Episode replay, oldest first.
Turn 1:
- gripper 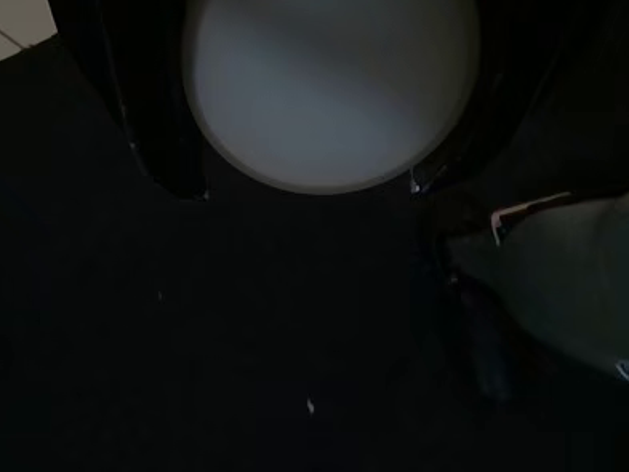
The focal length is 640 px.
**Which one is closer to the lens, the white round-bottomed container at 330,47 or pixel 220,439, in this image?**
The white round-bottomed container at 330,47

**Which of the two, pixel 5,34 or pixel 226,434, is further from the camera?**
Pixel 5,34

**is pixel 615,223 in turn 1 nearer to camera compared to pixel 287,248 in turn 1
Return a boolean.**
True

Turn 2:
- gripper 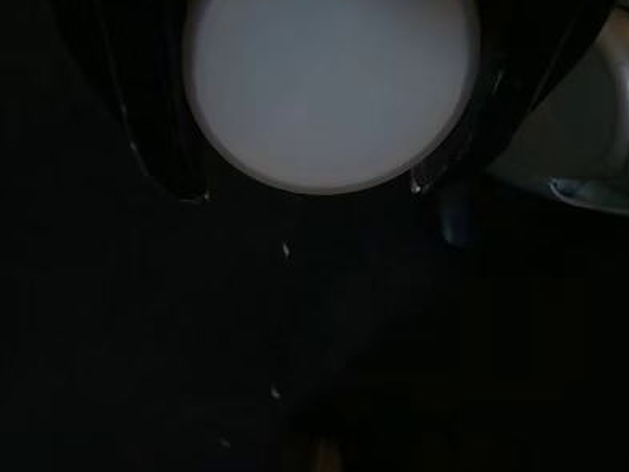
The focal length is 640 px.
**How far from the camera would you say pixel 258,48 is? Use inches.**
3.0 inches

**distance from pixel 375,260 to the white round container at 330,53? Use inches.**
20.0 inches

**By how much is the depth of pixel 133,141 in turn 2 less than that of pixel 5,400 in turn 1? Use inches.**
18.2 inches

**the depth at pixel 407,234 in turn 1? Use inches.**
21.9 inches

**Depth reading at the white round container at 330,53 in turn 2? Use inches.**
3.0 inches

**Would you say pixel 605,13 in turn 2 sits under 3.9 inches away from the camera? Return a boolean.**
True

